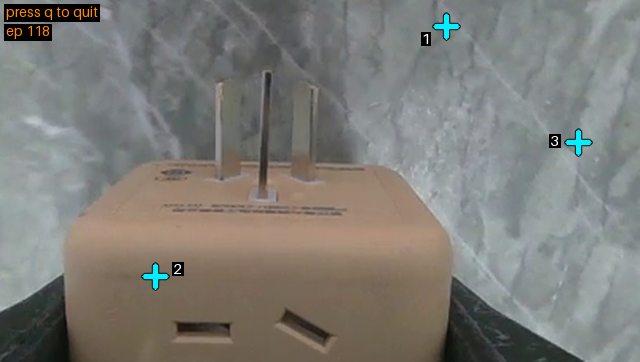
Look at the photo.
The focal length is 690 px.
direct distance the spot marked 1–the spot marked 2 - 10.0 cm
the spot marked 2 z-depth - 9.8 cm
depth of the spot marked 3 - 18.1 cm
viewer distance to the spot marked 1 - 16.5 cm
